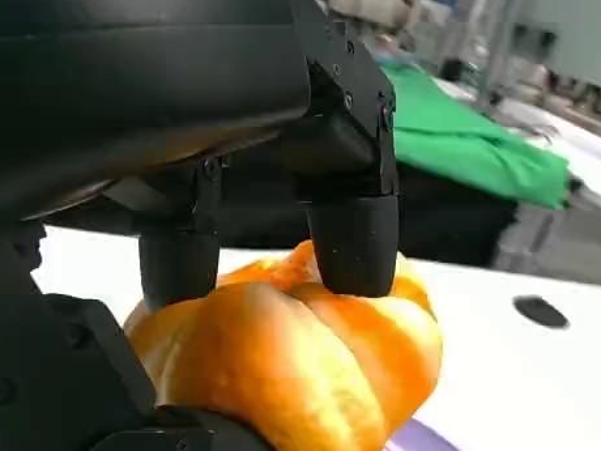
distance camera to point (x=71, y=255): 411 mm
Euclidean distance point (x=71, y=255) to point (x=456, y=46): 4394 mm
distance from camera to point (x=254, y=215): 630 mm
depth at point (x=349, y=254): 134 mm
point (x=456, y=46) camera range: 4270 mm
